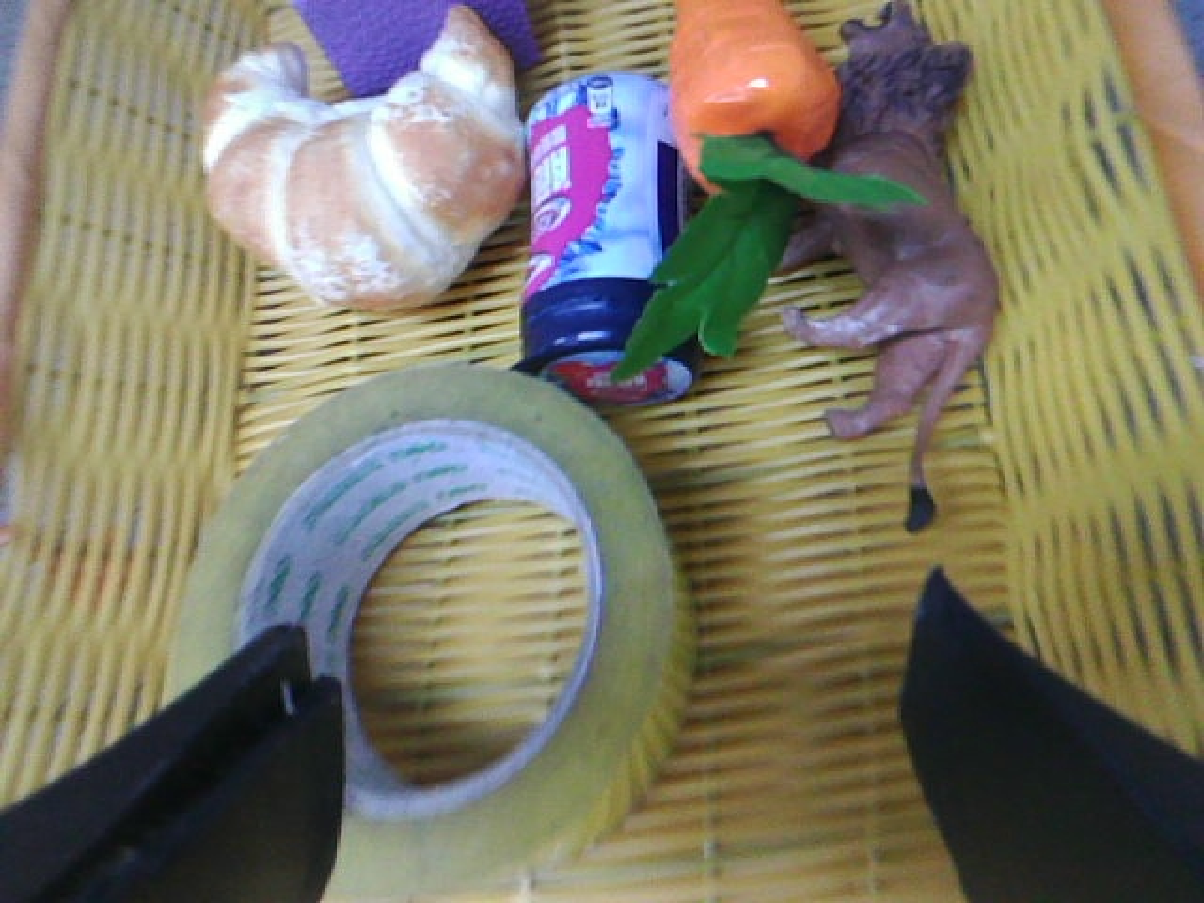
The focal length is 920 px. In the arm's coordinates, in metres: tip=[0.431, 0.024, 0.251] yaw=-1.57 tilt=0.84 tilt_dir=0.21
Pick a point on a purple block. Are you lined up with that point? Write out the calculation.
Purple block: pixel (373, 38)
Going straight down, the gripper lands at: (732, 780)
Gap right in the picture ≈ -0.076 m
Gap up in the picture ≈ 0.190 m
Picture right, in the arm's axes = (cos(yaw), sin(yaw)) = (cos(-1.57), sin(-1.57)) = (0.001, -1.000)
Picture up, in the arm's axes = (-sin(yaw), cos(yaw)) = (1.000, 0.001)
Move = gap right × picture right + gap up × picture up = -0.076 × (0.001, -1.000) + 0.190 × (1.000, 0.001) = (0.190, 0.076) m
Goal = tip + move = (0.431, 0.024) + (0.190, 0.076) = (0.621, 0.100) m
Length of the move = √(0.190² + 0.076²) = 0.205 m
Lined up (within 0.02 m)? 0.205 ≥ 0.02, so no
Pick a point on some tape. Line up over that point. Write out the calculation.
Tape: pixel (416, 443)
Going straight down, the gripper lands at: (732, 780)
Gap right in the picture ≈ -0.064 m
Gap up in the picture ≈ 0.074 m
Picture right, in the arm's axes = (cos(yaw), sin(yaw)) = (cos(-1.57), sin(-1.57)) = (0.001, -1.000)
Picture up, in the arm's axes = (-sin(yaw), cos(yaw)) = (1.000, 0.001)
Move = gap right × picture right + gap up × picture up = -0.064 × (0.001, -1.000) + 0.074 × (1.000, 0.001) = (0.074, 0.064) m
Goal = tip + move = (0.431, 0.024) + (0.074, 0.064) = (0.505, 0.088) m
Length of the move = √(0.074² + 0.064²) = 0.098 m
Lined up already (within 0.02 m)? 0.098 ≥ 0.02, so no
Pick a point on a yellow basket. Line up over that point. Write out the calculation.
Yellow basket: pixel (164, 356)
Going straight down, the gripper lands at: (732, 780)
Gap right in the picture ≈ -0.156 m
Gap up in the picture ≈ 0.122 m
Picture right, in the arm's axes = (cos(yaw), sin(yaw)) = (cos(-1.57), sin(-1.57)) = (0.001, -1.000)
Picture up, in the arm's axes = (-sin(yaw), cos(yaw)) = (1.000, 0.001)
Move = gap right × picture right + gap up × picture up = -0.156 × (0.001, -1.000) + 0.122 × (1.000, 0.001) = (0.122, 0.156) m
Goal = tip + move = (0.431, 0.024) + (0.122, 0.156) = (0.553, 0.180) m
Length of the move = √(0.122² + 0.156²) = 0.198 m
Lined up already (within 0.02 m)? 0.198 ≥ 0.02, so no
